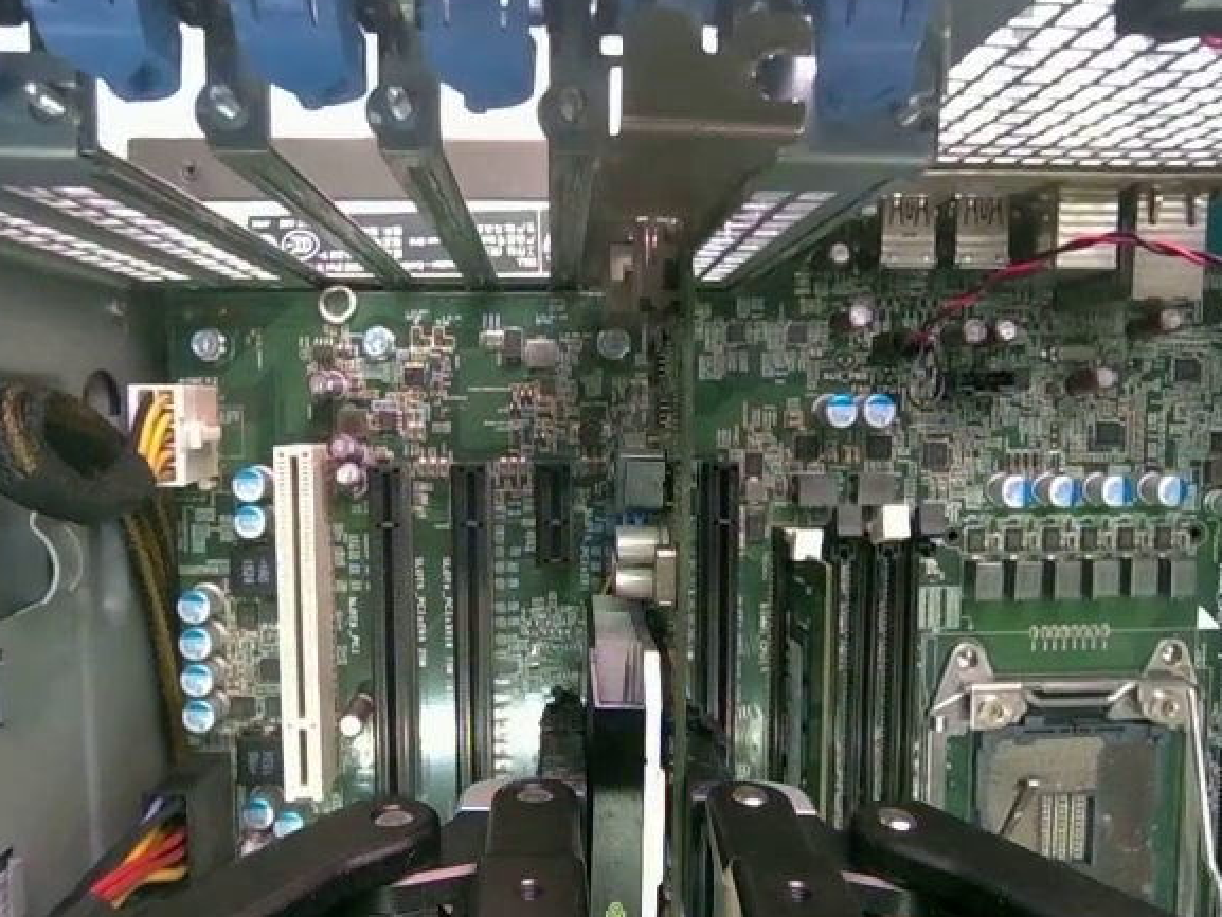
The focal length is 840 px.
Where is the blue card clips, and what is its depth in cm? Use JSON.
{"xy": [295, 18], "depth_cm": 8.3}
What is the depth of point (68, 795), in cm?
17.5
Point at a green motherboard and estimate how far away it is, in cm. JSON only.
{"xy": [1013, 486], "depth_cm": 20.8}
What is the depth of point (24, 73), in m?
0.095
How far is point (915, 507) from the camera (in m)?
0.200
